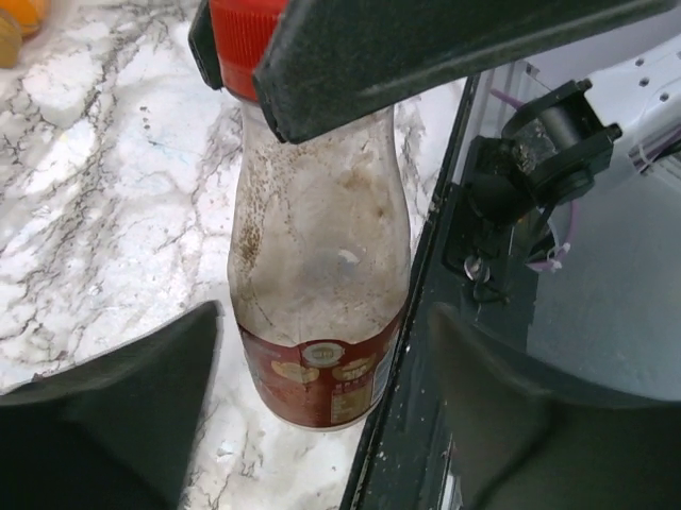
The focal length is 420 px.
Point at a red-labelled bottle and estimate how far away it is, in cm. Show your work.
Location: (320, 262)
Edge pixels: (234, 217), (406, 206)
Apparent span = √((406 - 234)² + (217 - 206)²) = 172 px
Real span ≈ 4.9 cm
Distance from the camera = focal length · real span / apparent span = 420 · 4.9 / 172 = 12.0 cm
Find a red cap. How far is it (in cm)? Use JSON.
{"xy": [245, 23], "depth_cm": 7.4}
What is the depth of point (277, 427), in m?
0.291
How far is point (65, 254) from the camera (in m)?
0.282
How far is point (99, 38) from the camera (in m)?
0.361
